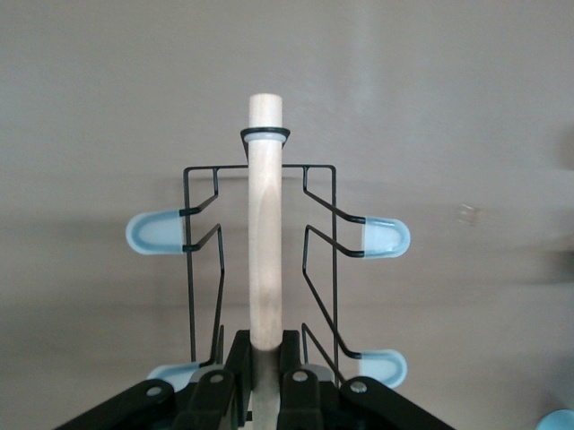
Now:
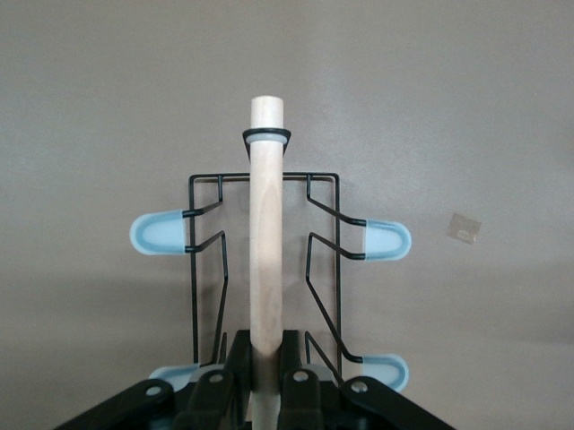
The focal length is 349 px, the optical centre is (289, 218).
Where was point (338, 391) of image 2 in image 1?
on the gripper
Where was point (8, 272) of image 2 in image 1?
[116, 265]
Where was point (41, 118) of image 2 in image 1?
[130, 136]
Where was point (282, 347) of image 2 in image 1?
on the gripper
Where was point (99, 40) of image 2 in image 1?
[174, 64]
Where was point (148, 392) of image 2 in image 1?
on the gripper
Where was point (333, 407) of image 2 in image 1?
on the gripper
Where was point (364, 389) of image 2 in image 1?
on the gripper
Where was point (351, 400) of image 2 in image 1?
on the gripper
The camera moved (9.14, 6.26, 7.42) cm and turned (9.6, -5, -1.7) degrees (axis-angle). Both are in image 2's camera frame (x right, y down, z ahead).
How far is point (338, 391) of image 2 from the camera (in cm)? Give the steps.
Same point in image 1: it moves with the camera, so can't triangulate
Estimated depth ≈ 11.4 cm
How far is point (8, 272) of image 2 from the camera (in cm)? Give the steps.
Same point in image 1: (116, 265)
Lens distortion: small
With the camera's turn undone = (116, 265) rotated by (-9.6, 5, 1.7) degrees = (145, 319)
Shift in x = 145 − 8 = 137 px
Pixels from centre = 145 − 289 = -144 px
Depth = (focal length × move right − pixels from centre × move ahead) / shift = (349 × 9.14 − (-144) × 7.42) / 137 = (3189.86 − (-1068.48)) / 137 = 4258.34 / 137 = 31.1 cm
